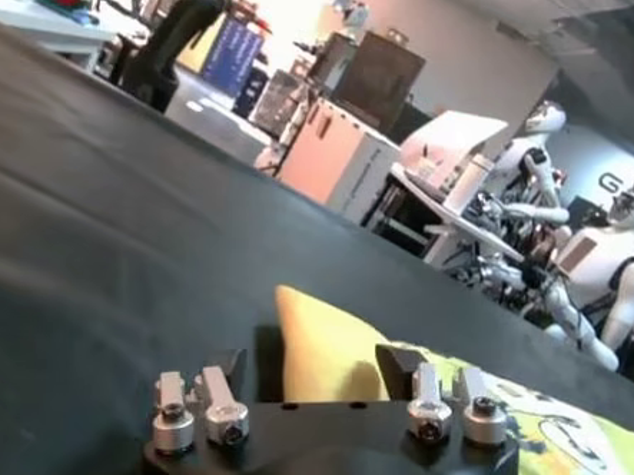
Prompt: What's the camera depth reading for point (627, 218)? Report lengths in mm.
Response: Approx. 1966 mm

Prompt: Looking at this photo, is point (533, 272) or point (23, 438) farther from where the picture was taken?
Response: Point (533, 272)

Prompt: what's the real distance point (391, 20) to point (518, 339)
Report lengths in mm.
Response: Approx. 7325 mm

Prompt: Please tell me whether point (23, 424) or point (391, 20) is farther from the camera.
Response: Point (391, 20)

